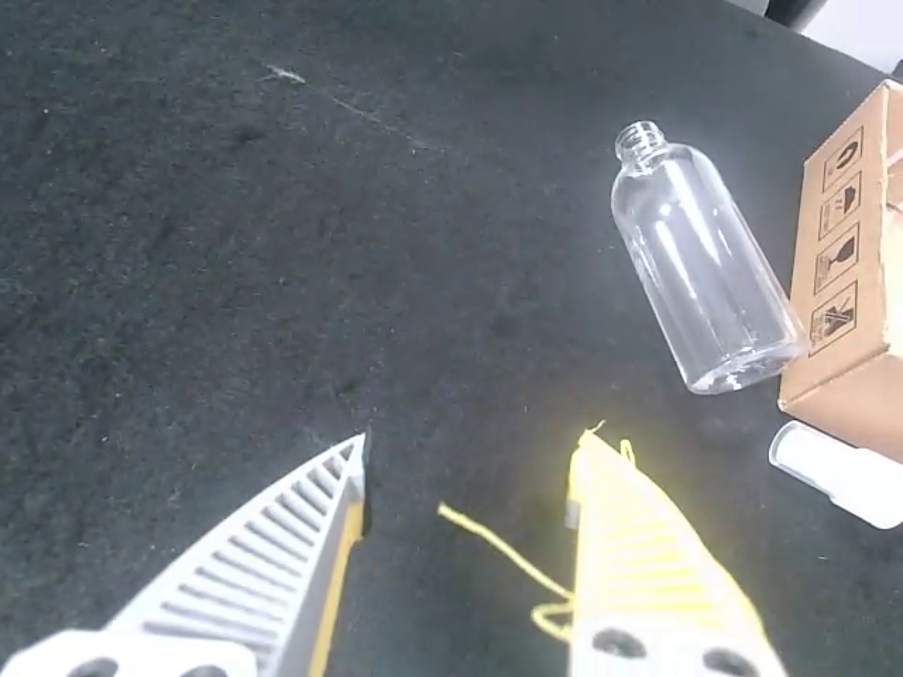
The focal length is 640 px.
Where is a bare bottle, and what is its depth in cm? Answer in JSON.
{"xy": [706, 274], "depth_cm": 21.9}
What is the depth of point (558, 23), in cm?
32.5
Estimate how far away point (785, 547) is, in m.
0.220
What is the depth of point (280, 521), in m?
0.101
